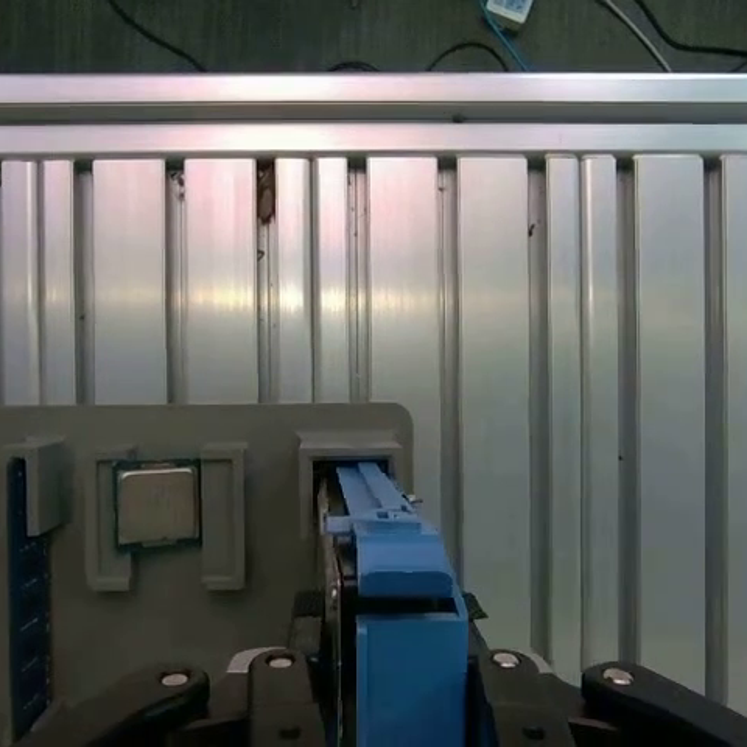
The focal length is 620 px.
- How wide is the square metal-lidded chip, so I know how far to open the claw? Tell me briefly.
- Roughly 3.2 cm.
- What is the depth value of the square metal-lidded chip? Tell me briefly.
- Looks like 25.3 cm.
